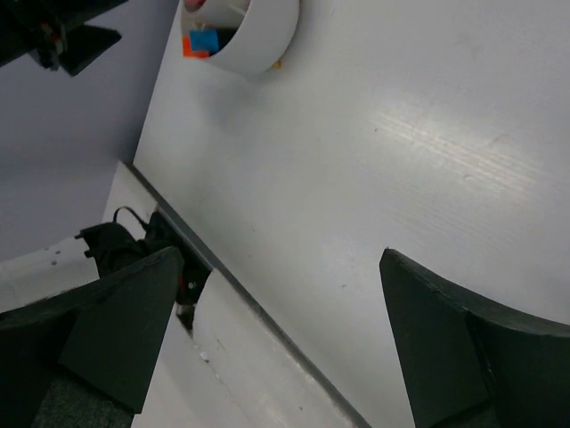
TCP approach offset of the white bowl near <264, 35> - 341 millimetres.
